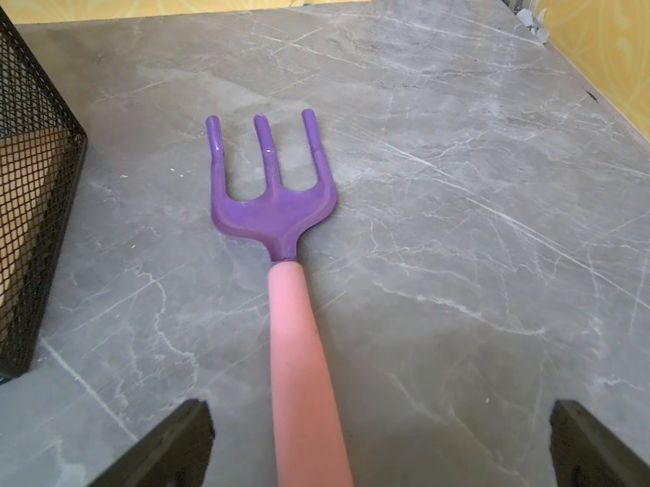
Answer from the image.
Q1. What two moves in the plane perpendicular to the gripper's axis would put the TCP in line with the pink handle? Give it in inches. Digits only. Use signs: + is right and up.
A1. [-0.8, -1.7]

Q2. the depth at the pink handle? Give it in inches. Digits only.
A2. 4.9

